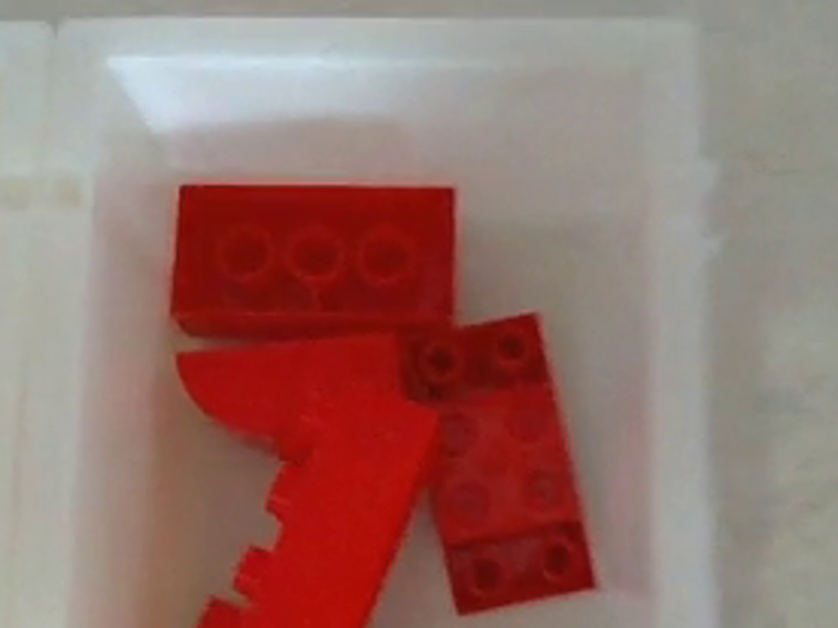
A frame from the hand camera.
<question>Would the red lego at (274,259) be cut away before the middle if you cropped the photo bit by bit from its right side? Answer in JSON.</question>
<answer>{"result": "no"}</answer>
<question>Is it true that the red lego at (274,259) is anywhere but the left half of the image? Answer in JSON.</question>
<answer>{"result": "no"}</answer>
